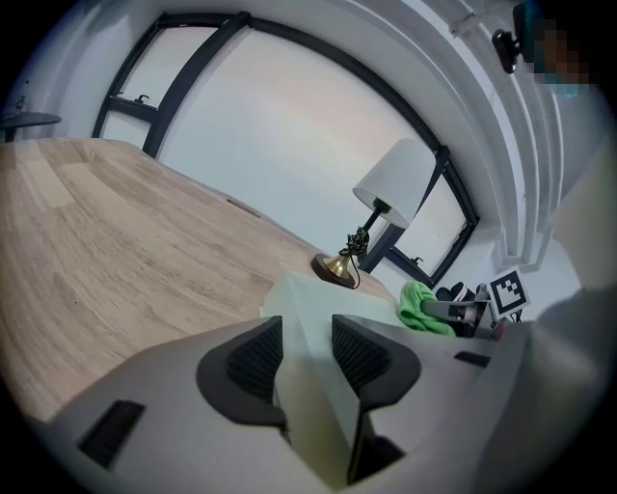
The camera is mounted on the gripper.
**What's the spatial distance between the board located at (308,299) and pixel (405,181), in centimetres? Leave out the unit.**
27.9

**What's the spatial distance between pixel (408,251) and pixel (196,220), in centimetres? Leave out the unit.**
126.6

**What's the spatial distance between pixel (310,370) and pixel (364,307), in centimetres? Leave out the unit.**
10.5

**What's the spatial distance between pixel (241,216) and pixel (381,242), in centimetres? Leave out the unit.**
87.5

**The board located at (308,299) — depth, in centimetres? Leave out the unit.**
13.3

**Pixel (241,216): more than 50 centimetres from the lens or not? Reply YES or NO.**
NO

